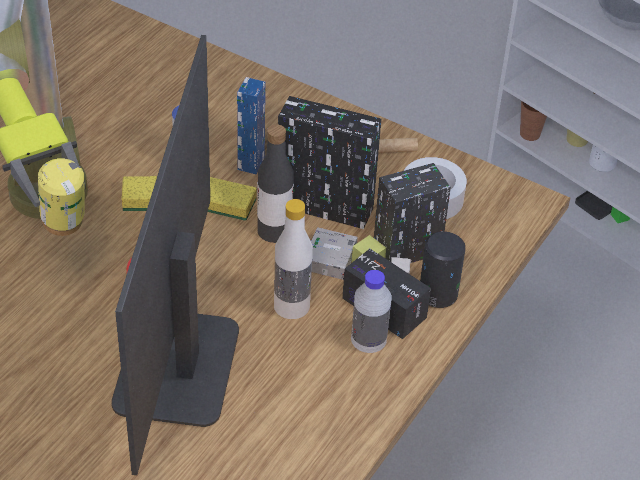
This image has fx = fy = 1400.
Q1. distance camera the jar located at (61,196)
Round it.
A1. 2.0 m

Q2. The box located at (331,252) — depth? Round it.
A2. 2.4 m

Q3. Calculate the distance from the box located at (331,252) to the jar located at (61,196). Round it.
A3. 0.6 m

